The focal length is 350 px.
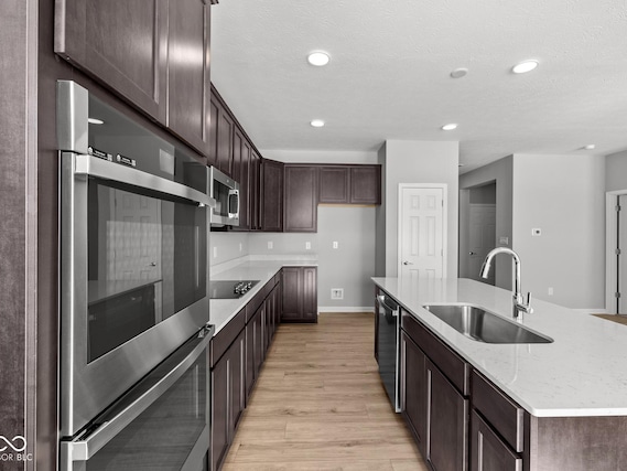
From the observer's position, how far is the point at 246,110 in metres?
3.79

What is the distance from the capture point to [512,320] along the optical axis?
67.6 inches

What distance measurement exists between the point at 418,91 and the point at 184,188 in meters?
2.75

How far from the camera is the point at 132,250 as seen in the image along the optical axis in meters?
0.87

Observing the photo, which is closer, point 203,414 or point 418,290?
point 203,414

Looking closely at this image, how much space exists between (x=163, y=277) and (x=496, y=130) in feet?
15.1

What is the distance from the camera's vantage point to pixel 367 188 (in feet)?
17.4

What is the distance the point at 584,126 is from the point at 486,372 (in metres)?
4.44

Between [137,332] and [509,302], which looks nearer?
[137,332]

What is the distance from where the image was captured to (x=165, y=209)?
1.04 meters

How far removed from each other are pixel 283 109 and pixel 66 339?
3449 millimetres

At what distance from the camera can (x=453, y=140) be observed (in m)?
4.85

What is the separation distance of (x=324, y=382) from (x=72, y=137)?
2823 mm

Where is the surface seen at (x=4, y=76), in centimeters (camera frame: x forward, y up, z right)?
(60, 26, -51)

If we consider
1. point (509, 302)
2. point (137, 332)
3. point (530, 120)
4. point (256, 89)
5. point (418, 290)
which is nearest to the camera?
point (137, 332)

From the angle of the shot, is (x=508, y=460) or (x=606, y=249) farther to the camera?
(x=606, y=249)

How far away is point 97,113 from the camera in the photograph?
0.73 m

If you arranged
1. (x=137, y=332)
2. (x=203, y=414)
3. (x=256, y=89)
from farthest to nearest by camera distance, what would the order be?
(x=256, y=89) → (x=203, y=414) → (x=137, y=332)

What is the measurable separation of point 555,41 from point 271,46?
1940 millimetres

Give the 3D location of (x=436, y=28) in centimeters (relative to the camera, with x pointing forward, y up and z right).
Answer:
(217, 131, 78)

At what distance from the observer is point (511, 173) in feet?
18.7

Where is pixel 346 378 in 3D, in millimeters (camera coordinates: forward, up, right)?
(3088, -1274, 299)

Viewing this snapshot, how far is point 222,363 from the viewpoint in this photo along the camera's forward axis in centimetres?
176
